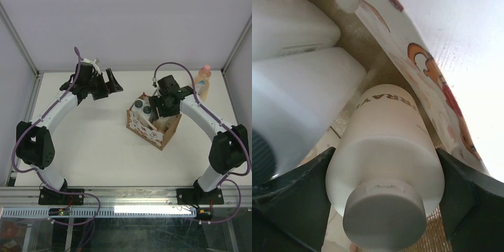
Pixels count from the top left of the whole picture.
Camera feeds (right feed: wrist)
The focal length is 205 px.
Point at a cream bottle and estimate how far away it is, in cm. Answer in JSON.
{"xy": [384, 157], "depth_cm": 10.1}
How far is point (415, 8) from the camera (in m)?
0.209
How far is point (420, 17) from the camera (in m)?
0.212
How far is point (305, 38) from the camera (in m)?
0.138
